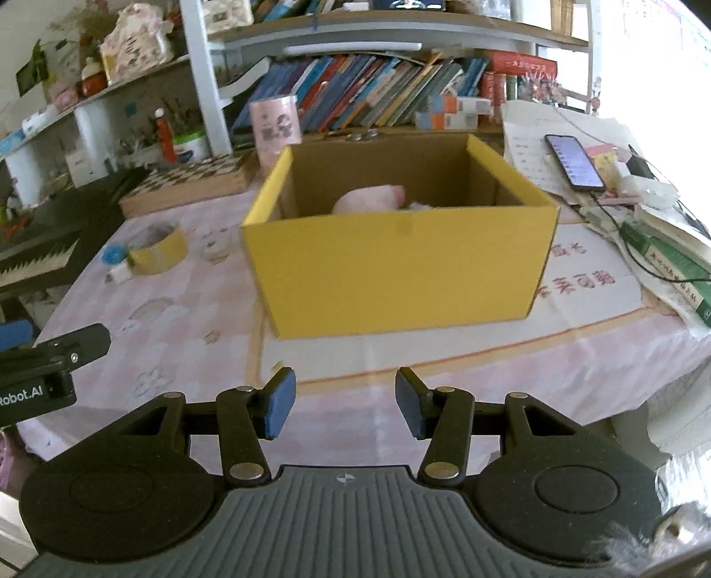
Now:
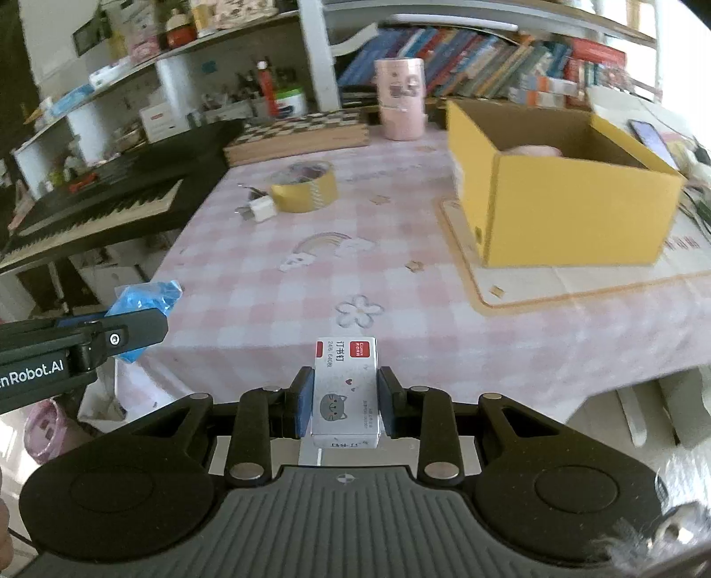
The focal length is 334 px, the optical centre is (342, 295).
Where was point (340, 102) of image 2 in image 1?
[231, 146]
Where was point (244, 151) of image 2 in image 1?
[136, 203]
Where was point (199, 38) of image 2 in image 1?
[108, 86]
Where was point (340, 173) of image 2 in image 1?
[201, 227]
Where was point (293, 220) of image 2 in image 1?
[143, 283]
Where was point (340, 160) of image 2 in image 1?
[210, 212]
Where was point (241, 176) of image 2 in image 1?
[128, 230]
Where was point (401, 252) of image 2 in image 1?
[208, 321]
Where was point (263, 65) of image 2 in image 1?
[161, 112]
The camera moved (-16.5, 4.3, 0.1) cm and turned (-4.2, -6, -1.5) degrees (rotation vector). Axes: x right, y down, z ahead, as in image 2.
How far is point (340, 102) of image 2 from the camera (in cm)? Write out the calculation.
Same point in image 1: (231, 146)
Lens distortion: too large to triangulate
Depth ≈ 65.0 cm
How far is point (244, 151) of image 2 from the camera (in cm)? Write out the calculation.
Same point in image 1: (136, 203)
Lens distortion: too large to triangulate
Depth ≈ 58.9 cm
